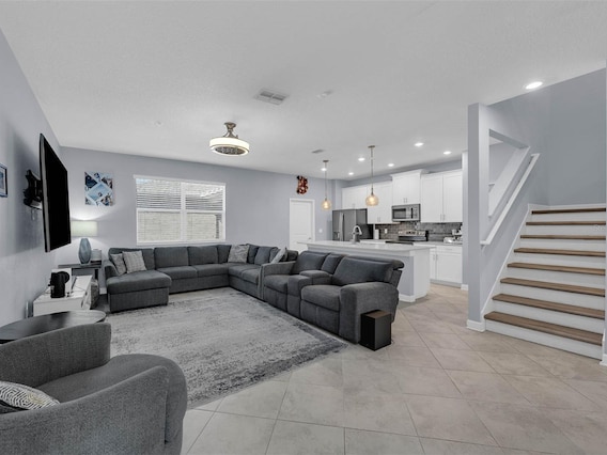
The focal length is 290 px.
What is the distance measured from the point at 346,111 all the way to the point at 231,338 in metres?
3.09

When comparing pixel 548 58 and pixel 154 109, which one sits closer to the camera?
pixel 548 58

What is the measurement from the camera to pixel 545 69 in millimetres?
2883

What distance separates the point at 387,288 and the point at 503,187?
2.37 metres

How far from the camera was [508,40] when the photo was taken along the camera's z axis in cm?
239

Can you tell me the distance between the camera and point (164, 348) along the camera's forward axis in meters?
2.91

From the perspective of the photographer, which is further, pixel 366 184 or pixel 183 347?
pixel 366 184

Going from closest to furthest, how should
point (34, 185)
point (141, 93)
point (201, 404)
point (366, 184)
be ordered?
point (201, 404) → point (34, 185) → point (141, 93) → point (366, 184)

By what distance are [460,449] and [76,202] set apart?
6182mm

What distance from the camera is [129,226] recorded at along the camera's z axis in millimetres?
5522

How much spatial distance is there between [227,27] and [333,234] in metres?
7.34

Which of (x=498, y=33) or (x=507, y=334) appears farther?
(x=507, y=334)

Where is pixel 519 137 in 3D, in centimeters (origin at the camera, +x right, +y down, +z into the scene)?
(311, -130, 433)

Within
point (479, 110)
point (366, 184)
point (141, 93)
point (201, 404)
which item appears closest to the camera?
point (201, 404)

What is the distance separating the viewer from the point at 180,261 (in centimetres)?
574

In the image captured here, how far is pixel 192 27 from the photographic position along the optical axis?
2071 millimetres

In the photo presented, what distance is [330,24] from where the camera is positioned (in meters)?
2.10

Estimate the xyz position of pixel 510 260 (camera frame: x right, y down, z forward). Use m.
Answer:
(2.88, 0.46, 4.20)

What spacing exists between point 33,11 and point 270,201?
5933 millimetres

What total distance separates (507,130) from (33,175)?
5.53m

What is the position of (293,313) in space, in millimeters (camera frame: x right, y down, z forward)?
(-148, 1180, 3961)

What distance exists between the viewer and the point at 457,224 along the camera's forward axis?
6747 millimetres

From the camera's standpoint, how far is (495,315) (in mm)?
3583
